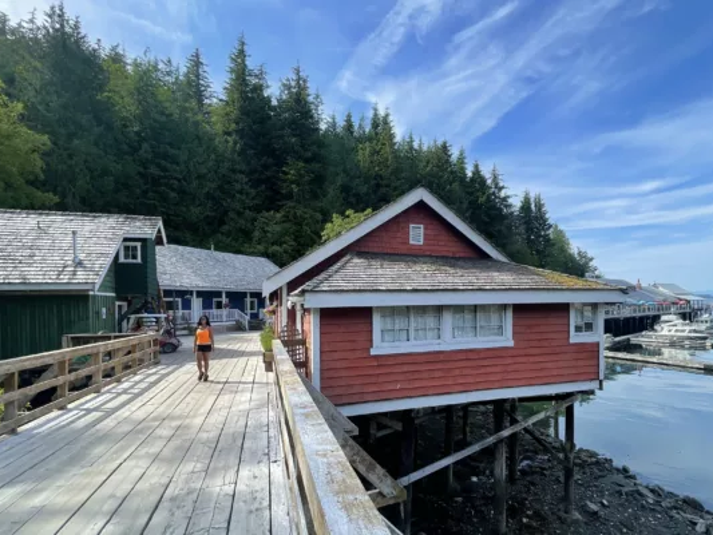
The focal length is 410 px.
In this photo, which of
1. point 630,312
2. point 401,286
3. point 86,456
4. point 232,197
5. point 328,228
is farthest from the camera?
point 630,312

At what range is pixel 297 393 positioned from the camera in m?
3.61

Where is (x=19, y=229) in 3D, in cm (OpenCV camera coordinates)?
(-1160, -133, 1577)

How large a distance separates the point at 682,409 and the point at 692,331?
2894 cm

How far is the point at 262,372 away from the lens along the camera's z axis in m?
10.4

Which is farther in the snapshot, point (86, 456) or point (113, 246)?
point (113, 246)

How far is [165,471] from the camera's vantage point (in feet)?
13.6

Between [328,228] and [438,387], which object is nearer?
[438,387]

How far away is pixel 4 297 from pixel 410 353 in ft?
42.4

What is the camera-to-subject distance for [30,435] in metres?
5.59

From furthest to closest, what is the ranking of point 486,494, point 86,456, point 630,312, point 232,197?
point 630,312, point 232,197, point 486,494, point 86,456

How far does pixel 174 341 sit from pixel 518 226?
203 ft

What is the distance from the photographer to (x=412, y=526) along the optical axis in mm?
10179

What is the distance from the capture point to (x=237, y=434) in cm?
533

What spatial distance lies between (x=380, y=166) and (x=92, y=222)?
35.0 metres

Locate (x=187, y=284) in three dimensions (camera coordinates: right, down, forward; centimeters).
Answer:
(-1030, 104, 2700)

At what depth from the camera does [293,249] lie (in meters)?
41.1

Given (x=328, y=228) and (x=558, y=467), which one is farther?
(x=328, y=228)

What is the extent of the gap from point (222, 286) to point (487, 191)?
39695 mm

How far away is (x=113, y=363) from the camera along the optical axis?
9.01m

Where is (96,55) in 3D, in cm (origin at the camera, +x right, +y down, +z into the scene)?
(-2508, -2076, 4352)

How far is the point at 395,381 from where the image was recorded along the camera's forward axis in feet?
28.3

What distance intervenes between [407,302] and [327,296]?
5.35 feet
